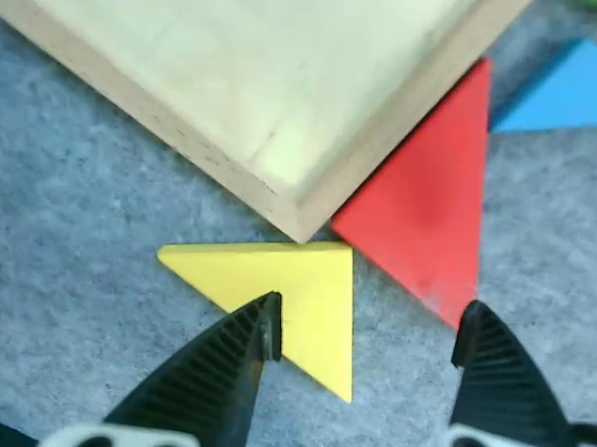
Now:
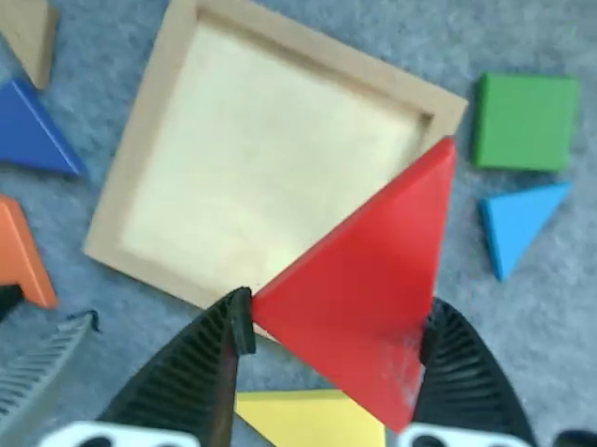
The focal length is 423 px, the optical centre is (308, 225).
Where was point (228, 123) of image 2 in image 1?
out of view
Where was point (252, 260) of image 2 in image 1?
[225, 68]
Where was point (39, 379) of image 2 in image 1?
out of view
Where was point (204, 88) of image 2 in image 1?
out of view
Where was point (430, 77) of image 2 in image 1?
out of view
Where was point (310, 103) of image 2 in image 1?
out of view
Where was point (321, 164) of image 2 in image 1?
out of view
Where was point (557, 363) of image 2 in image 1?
[565, 283]
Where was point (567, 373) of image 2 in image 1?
[570, 295]
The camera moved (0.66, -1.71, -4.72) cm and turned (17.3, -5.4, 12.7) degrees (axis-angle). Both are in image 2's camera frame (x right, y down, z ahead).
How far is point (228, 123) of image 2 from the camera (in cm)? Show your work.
Match in image 1: out of view, so can't triangulate
Estimated depth ≈ 17.5 cm
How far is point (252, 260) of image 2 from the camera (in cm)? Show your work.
Match in image 1: (225, 68)
Lens distortion: small
Corrected for the turn = (225, 68) rotated by (-17.3, 5.4, -12.7) degrees = (253, 219)
Shift in y = 219 - 260 = -41 px
Pixels from centre = 219 - 225 = -6 px
Depth = (focal length * move down - pixels from centre * move ahead) / shift = (423 * (-1.71) - (-6) * (-4.72)) / (-41) = (-723.33 - 28.32) / (-41) = -751.65 / (-41) = 18.3 cm
